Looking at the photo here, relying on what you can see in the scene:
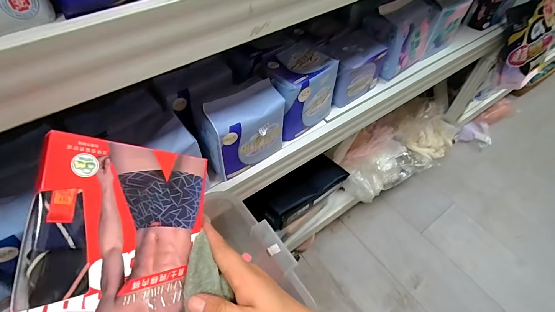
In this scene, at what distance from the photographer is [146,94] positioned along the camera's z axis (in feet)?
1.438

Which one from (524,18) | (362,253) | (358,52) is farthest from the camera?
(362,253)

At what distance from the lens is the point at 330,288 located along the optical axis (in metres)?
0.975

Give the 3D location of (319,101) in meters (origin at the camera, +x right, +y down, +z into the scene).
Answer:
(0.075, -0.096, 0.534)

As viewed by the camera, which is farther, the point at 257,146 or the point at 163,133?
the point at 257,146

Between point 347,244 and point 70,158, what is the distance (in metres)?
0.973

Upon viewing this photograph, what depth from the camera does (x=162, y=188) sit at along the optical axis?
0.888ft

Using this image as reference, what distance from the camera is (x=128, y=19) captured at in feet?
0.805

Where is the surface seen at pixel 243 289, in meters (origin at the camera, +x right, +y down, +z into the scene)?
(-0.029, 0.114, 0.258)

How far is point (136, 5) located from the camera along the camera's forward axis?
0.250m

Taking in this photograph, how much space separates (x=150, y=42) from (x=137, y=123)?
0.597 ft

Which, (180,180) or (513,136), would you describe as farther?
(513,136)

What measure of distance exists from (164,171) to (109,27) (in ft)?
0.408

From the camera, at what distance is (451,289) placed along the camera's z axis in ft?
3.114

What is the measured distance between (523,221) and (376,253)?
552mm

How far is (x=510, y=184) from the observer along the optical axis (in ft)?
3.608

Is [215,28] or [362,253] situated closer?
[215,28]

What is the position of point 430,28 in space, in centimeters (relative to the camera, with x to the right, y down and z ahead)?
(31.7, -26.5, 62.8)

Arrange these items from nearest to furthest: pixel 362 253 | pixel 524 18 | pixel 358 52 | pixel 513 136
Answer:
pixel 358 52 → pixel 524 18 → pixel 362 253 → pixel 513 136

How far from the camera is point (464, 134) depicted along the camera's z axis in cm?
136.8

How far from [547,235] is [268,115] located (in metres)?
1.156

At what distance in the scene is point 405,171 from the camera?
973 millimetres

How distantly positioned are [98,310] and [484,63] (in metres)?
1.072
